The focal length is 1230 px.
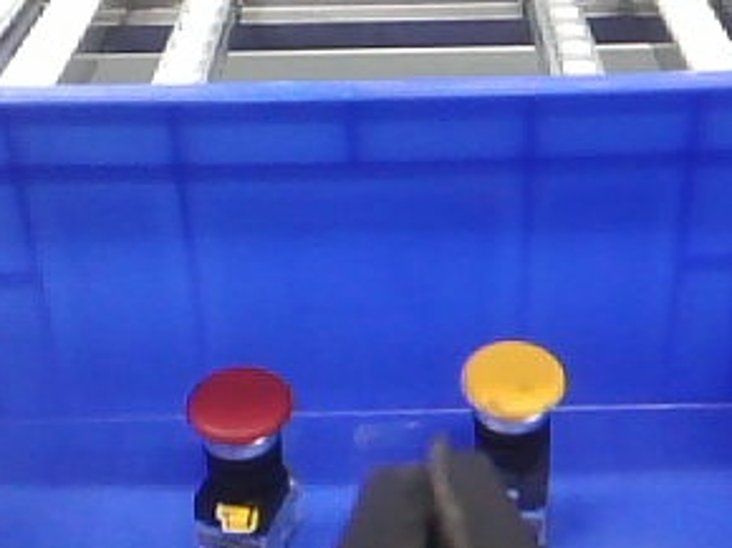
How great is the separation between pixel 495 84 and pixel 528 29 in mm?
621

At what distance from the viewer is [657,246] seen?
0.495 meters

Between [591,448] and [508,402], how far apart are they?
0.097m

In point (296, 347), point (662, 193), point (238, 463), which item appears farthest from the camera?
point (296, 347)

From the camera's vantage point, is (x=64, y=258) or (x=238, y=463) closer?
(x=238, y=463)

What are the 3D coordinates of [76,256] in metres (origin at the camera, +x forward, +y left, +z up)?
(0.504, 0.116, 0.007)

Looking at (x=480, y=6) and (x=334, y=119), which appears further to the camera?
(x=480, y=6)

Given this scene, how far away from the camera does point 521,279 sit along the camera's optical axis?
50.5cm

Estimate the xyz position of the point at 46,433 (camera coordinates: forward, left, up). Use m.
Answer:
(0.545, 0.137, -0.068)

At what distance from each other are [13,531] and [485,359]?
0.198 m

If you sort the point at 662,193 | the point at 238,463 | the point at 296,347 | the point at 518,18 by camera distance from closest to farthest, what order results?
the point at 238,463 < the point at 662,193 < the point at 296,347 < the point at 518,18

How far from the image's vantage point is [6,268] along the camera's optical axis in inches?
20.02

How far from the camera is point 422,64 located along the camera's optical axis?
1.046 m

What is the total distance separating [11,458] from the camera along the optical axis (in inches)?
20.95

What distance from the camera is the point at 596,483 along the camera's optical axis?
1.648 ft

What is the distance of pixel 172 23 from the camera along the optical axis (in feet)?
3.463

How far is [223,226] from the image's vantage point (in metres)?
0.495

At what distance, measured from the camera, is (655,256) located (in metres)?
0.497

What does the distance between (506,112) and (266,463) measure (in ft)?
0.517

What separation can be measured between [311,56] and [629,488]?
25.63 inches

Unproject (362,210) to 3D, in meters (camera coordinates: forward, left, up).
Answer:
(0.490, 0.001, 0.025)

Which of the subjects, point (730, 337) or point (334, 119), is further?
point (730, 337)

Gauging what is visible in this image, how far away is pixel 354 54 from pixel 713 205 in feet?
2.062
